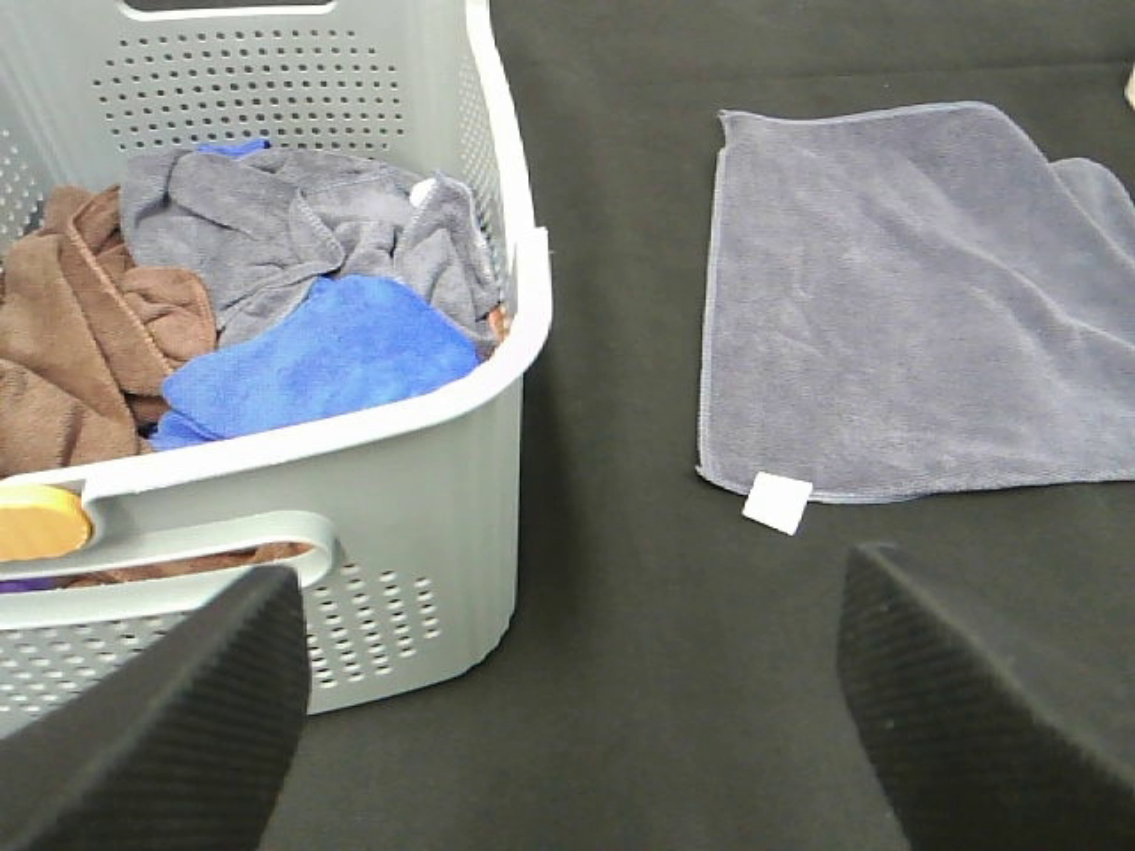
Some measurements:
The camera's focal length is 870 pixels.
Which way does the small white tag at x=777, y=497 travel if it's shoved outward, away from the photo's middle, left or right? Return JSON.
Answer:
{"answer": "right"}
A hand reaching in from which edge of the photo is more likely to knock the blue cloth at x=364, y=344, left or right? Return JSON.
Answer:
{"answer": "left"}
